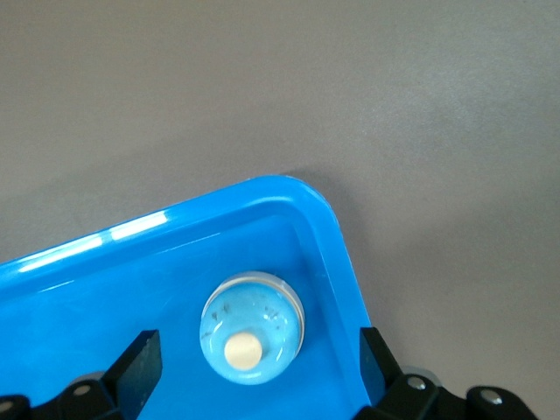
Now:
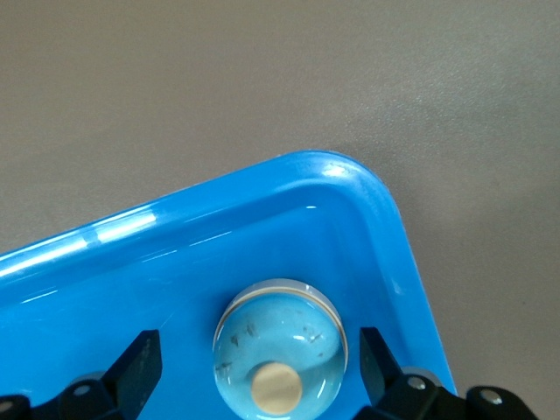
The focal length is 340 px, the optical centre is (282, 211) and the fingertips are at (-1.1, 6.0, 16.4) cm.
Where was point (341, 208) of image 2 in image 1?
[299, 219]
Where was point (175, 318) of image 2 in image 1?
[173, 300]
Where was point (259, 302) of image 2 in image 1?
[234, 289]
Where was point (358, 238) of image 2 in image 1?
[311, 242]
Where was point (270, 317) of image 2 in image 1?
[241, 300]
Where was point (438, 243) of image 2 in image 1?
[378, 246]
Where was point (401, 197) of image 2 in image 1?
[349, 209]
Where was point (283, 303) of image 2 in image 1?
[251, 289]
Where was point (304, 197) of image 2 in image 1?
[271, 209]
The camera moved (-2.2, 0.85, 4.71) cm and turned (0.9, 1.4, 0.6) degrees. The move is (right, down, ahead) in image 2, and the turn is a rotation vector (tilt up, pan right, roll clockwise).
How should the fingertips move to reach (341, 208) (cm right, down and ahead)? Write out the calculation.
Same point in image 1: (299, 219)
Lens distortion: small
Corrected for the turn = (299, 219) rotated by (-0.9, -1.4, -0.6) degrees = (291, 224)
Shift in x = 291 - 341 = -50 px
Pixels from centre = 291 - 282 = 9 px
Depth = (focal length × move right - pixels from centre × move ahead) / shift = (340 × (-2.2) - 9 × 4.71) / (-50) = (-748 - 42.39) / (-50) = -790.39 / (-50) = 15.8 cm
Right of the camera = (x - centre x) × depth / focal length = (341 - 282) × 15.8 / 340 = 2.7 cm
Down from the camera = (y - centre y) × depth / focal length = (208 - 211) × 15.8 / 340 = -0.1 cm
Offset = (right, down, depth) - fingertips = (2.7, -0.1, 15.8) - (-1.1, 6.0, 16.4) = (3.8, -6.1, -0.6) cm
Between the fingers? no
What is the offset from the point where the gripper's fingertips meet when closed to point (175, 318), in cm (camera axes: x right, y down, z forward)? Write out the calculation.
Same point in image 1: (173, 300)
Lens distortion: small
Corrected for the turn = (173, 300) rotated by (-0.9, -1.4, -0.6) degrees = (164, 308)
Shift in x = 164 - 175 = -11 px
Pixels from centre = 164 - 282 = -118 px
Depth = (focal length × move right - pixels from centre × move ahead) / shift = (340 × (-2.2) - (-118) × 4.71) / (-11) = (-748 - (-555.78)) / (-11) = -192.22 / (-11) = 17.5 cm
Right of the camera = (x - centre x) × depth / focal length = (175 - 282) × 17.5 / 340 = -5.5 cm
Down from the camera = (y - centre y) × depth / focal length = (318 - 211) × 17.5 / 340 = 5.5 cm
Offset = (right, down, depth) - fingertips = (-5.5, 5.5, 17.5) - (-1.1, 6.0, 16.4) = (-4.4, -0.5, 1.1) cm
Between the fingers? maybe
